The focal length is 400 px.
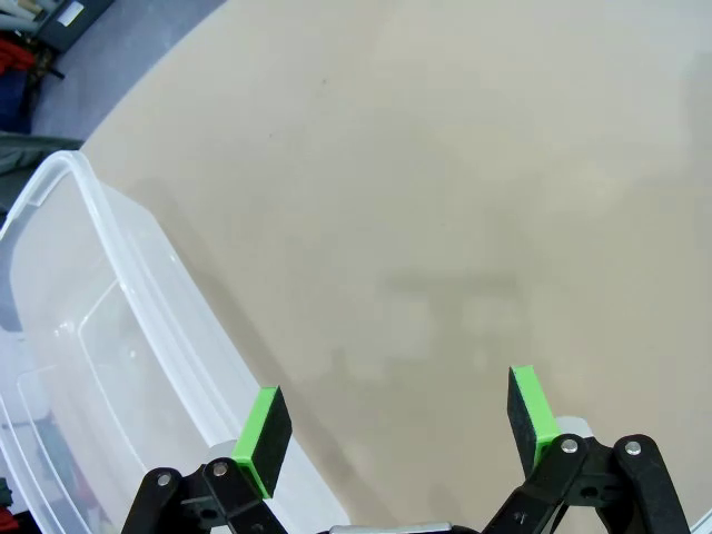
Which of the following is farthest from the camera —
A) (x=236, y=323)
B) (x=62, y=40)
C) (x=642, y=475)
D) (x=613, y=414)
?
(x=62, y=40)

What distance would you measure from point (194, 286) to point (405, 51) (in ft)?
0.770

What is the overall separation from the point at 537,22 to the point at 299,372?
0.315 meters

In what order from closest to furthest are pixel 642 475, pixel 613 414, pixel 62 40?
pixel 642 475 → pixel 613 414 → pixel 62 40

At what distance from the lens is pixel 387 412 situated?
24.7 centimetres

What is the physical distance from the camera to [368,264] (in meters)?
0.259

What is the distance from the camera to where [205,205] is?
0.294 m

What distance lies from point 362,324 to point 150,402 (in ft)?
0.610

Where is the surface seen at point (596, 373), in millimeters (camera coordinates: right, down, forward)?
(151, 63, 218)

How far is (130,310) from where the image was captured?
298mm

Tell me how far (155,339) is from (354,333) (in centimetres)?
12.6

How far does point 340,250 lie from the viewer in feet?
0.869

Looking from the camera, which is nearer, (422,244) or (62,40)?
(422,244)

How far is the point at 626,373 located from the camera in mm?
213

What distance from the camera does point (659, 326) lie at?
21.0cm

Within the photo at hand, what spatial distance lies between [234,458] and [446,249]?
186 millimetres

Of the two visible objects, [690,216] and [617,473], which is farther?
[690,216]

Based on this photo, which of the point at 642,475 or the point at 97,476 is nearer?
the point at 642,475

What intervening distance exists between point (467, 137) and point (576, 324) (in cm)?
14.0

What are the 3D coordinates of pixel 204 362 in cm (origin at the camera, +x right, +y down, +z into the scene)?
(-8.0, 4.7, 19.8)

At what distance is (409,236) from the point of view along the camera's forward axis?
0.837 ft

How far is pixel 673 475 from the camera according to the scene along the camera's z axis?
19.3 centimetres

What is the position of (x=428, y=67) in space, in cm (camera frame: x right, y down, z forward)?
(5.2, -14.9, 26.4)
